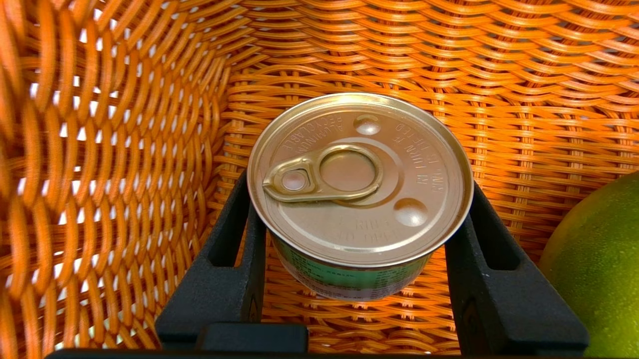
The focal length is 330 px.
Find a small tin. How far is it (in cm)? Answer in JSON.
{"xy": [360, 173], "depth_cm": 10.7}
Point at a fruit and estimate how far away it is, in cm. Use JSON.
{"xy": [589, 263], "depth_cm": 11.4}
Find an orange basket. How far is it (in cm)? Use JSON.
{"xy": [147, 83], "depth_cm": 11.5}
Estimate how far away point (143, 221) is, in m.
0.122
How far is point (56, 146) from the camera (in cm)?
8.9
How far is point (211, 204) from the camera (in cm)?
15.6
